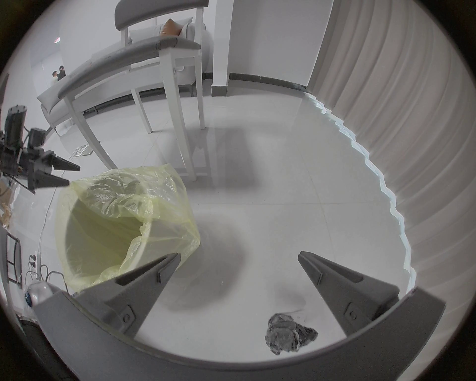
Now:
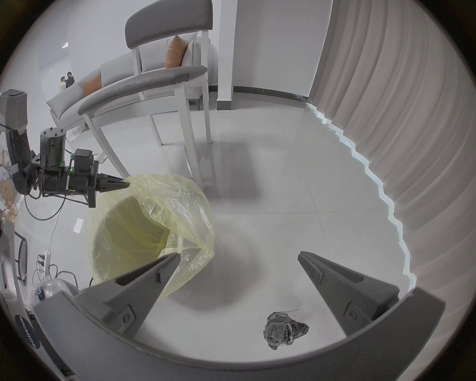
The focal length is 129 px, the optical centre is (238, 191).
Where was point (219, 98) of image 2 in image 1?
[213, 84]
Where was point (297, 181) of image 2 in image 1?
[298, 169]
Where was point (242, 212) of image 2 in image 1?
[238, 203]
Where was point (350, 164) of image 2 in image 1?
[351, 155]
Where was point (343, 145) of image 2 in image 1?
[343, 135]
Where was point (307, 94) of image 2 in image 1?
[306, 84]
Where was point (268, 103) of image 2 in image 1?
[266, 90]
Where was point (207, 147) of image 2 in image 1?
[200, 133]
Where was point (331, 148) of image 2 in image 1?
[331, 138]
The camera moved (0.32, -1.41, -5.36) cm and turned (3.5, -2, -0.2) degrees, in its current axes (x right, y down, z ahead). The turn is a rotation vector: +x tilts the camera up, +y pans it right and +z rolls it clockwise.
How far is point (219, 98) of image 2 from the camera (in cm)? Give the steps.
In image 1: (213, 84)
Lens distortion: too large to triangulate
Depth by eye ≈ 103.5 cm
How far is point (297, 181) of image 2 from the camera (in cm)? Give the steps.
In image 1: (298, 169)
Lens distortion: small
With the camera's turn undone = (298, 169) rotated by (-3.5, 2, 0.2) degrees = (303, 177)
Shift in x = 303 − 297 = 6 px, too small to triangulate
Depth by eye ≈ 62.7 cm
